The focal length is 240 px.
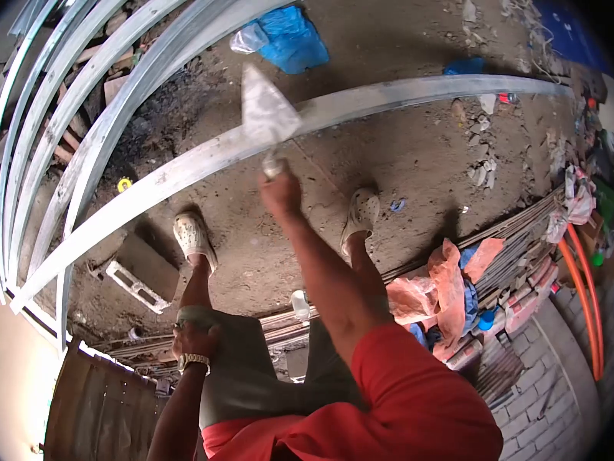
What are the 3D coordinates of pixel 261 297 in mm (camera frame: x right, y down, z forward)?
(-205, 303, 1029)

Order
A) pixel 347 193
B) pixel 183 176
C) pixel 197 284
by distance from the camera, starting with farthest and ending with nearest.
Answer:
pixel 347 193 → pixel 197 284 → pixel 183 176

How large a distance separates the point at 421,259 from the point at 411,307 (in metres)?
0.25

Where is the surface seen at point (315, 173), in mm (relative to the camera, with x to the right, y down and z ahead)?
(28, -189, 778)

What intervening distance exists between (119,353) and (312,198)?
1804mm

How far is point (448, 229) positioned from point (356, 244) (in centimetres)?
59.8

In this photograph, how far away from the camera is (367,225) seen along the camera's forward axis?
842 millimetres

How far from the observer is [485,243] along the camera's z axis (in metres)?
1.08

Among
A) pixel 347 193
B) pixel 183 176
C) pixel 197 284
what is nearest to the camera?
pixel 183 176

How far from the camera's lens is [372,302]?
65.8 centimetres

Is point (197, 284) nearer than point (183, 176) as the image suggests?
No

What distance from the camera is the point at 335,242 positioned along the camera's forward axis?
935 mm

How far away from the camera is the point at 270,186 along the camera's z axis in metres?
0.45

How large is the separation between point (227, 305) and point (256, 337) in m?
0.49

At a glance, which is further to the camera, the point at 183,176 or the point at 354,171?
the point at 354,171

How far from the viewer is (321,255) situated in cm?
36.7

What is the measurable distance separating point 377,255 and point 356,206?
31.3 centimetres

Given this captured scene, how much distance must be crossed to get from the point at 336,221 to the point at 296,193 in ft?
1.49

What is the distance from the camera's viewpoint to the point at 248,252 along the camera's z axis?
2.955 feet

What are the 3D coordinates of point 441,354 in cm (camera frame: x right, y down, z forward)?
(125.8, 110.7, 169.8)

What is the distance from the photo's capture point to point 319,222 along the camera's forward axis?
34.66 inches

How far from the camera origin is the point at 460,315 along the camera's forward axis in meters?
1.27
